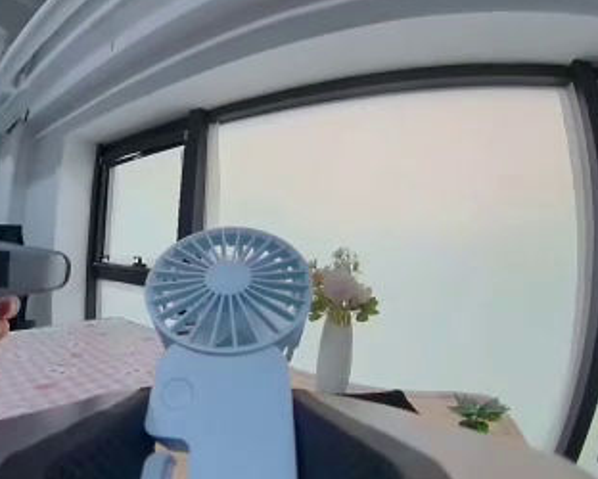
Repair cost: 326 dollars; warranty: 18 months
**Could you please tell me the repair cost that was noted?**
The noted repair cost is 326 dollars.

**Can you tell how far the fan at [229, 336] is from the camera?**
Approximately 9.7cm.

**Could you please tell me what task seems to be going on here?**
The gripper seems to be holding or moving a small light blue fan.

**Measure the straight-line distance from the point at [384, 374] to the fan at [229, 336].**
Best guess: 115.7cm.

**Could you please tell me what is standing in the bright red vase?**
The vase is actually white rather than red, and it holds flowers with some greenery.

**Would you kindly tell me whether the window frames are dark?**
Yes, they are dark.

